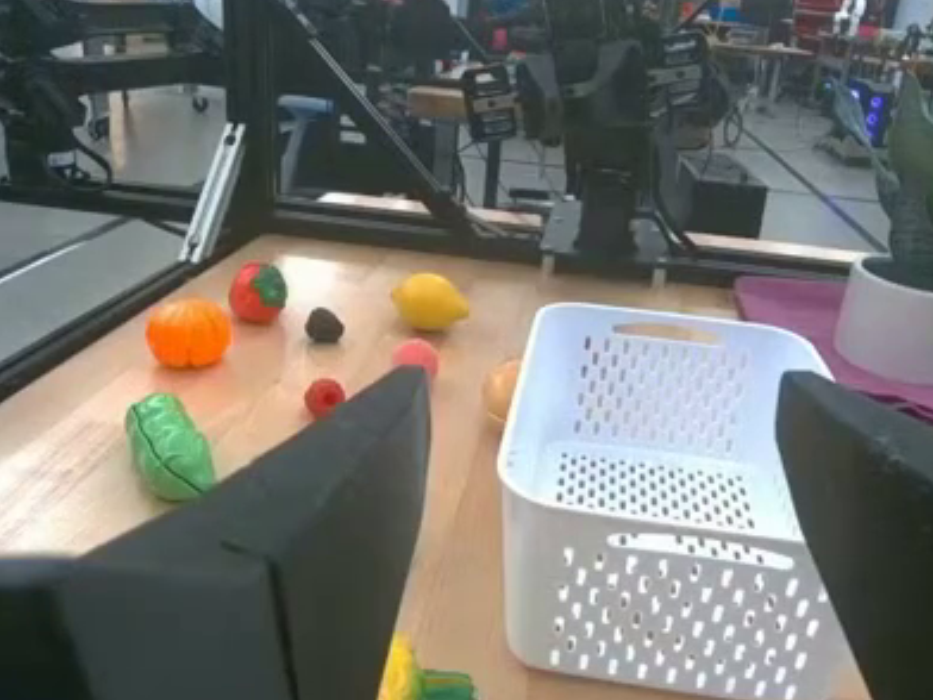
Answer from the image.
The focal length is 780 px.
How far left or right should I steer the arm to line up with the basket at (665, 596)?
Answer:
Roughly 1.6 inches right for the basket.
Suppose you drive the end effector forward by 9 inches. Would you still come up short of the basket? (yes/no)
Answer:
No.
